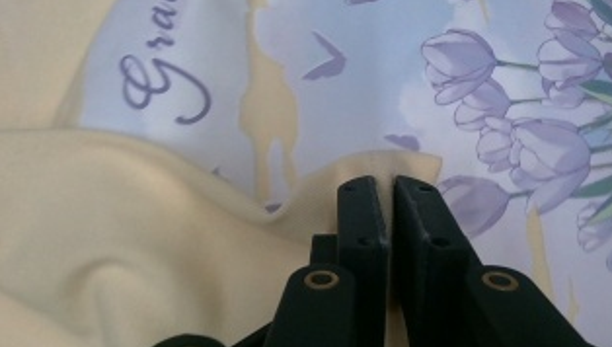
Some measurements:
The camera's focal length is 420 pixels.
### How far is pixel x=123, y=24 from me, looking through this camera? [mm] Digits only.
150

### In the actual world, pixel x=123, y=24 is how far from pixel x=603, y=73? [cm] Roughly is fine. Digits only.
16

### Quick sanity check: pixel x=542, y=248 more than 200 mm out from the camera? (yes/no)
No

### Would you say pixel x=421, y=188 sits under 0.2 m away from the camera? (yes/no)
Yes

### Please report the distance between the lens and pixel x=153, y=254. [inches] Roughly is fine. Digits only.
4

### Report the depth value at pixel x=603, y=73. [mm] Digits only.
126

